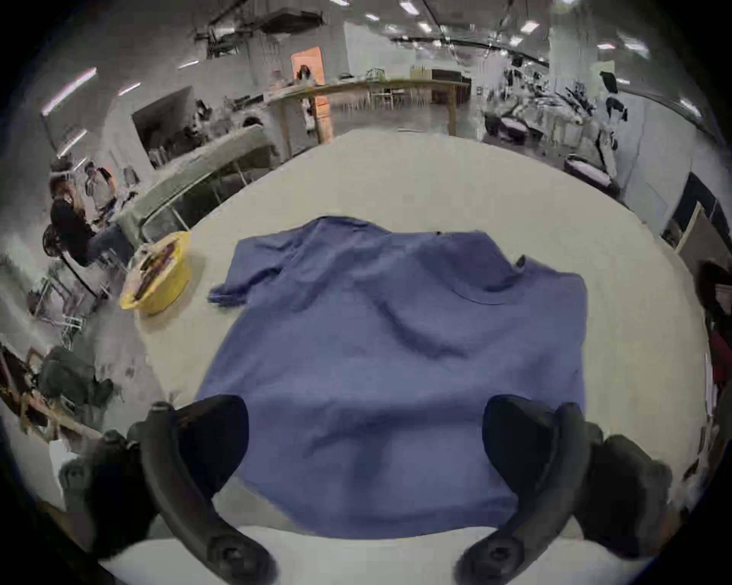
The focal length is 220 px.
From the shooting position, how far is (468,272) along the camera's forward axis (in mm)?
232

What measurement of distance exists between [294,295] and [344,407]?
0.446ft

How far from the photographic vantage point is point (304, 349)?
20.3 cm

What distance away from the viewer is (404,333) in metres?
0.203

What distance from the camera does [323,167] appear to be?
55.4 centimetres

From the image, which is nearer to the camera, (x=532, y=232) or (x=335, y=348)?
(x=335, y=348)

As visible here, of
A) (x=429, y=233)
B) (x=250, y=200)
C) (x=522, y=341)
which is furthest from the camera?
(x=250, y=200)

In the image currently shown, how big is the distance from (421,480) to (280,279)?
0.253 m

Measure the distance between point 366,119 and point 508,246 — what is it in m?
5.134

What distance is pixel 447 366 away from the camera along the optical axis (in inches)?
7.06

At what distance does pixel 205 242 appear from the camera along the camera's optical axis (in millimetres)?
381

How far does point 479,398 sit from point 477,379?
0.017 meters

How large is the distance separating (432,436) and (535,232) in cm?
36.3

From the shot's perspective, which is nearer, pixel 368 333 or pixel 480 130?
pixel 368 333

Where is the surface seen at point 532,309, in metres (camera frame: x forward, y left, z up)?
(0.207, -0.195, -0.019)

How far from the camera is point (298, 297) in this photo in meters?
0.238

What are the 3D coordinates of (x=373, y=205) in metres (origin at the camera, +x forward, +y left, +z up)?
(0.372, -0.013, 0.158)

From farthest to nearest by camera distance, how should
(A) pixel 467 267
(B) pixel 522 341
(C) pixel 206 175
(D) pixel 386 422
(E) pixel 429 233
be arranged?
(C) pixel 206 175
(E) pixel 429 233
(A) pixel 467 267
(B) pixel 522 341
(D) pixel 386 422

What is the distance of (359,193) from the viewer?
411 millimetres

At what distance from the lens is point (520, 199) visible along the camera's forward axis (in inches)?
14.55

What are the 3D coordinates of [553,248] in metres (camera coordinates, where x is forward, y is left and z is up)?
(0.268, -0.310, 0.075)

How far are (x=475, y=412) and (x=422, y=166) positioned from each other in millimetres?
552
